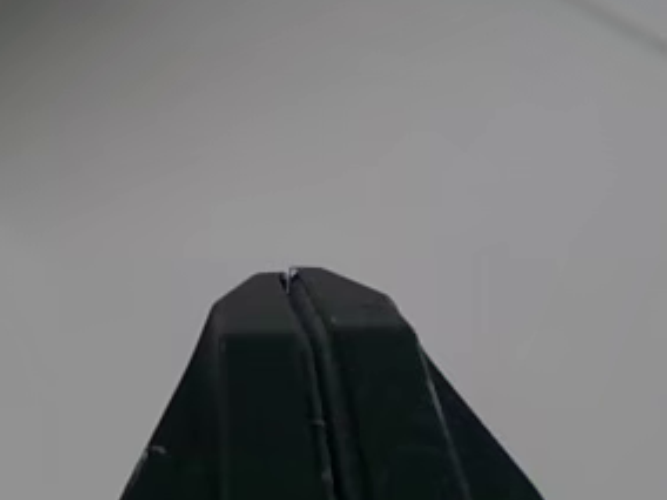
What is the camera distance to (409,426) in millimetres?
69

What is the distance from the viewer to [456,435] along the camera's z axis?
7.0 centimetres

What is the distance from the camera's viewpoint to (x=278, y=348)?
7.5 cm

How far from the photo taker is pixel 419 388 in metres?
0.072

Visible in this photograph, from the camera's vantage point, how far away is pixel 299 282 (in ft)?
0.297

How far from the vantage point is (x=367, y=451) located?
0.216 ft

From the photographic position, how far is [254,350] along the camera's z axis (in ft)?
0.242

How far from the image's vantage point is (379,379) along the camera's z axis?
0.072 metres
